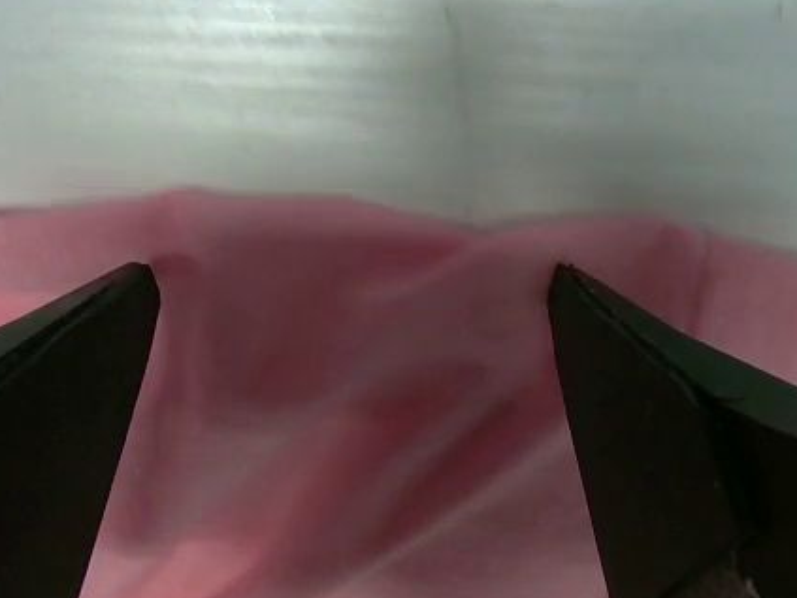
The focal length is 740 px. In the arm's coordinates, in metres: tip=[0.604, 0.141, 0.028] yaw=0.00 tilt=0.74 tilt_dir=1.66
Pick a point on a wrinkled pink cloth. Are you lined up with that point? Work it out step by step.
Wrinkled pink cloth: at (347, 470)
Going straight down, the gripper lands at: (354, 275)
Offset right in the image ≈ -0.002 m
Offset up in the image ≈ -0.045 m
Image right, in the arm's axes = (cos(yaw), sin(yaw)) = (cos(0.00), sin(0.00)) = (1.000, 0.000)
Image up, in the arm's axes = (-sin(yaw), cos(yaw)) = (0.000, 1.000)
Move = offset right × image right + offset up × image up = -0.002 × (1.000, 0.000) + (-0.045) × (0.000, 1.000) = (-0.002, -0.045) m
New position = tip + move = (0.604, 0.141) + (-0.002, -0.045) = (0.602, 0.096) m
Length of the move = √((-0.002)² + (-0.045)²) = 0.045 m
Lined up (within 0.02 m)? 0.045 ≥ 0.02, so no
